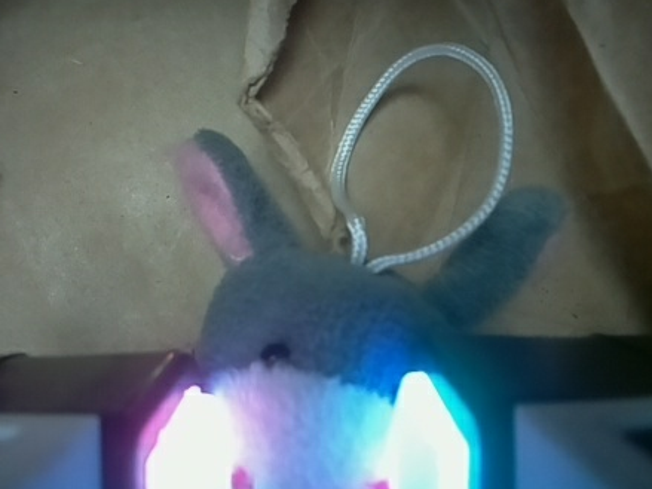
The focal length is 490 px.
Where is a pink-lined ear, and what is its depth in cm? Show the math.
Pixel: (208, 193)
Opposite edges: (183, 144), (241, 260)
Size in pixels = sqrt((241 - 183)^2 + (260 - 144)^2) = 130 px
Real size ≈ 2.5 cm
Depth = focal length * real size / size in pixels = 490 * 2.5 / 130 = 9.4 cm
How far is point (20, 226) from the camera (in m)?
0.091
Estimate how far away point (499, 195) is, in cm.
9.4
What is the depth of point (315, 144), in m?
0.090
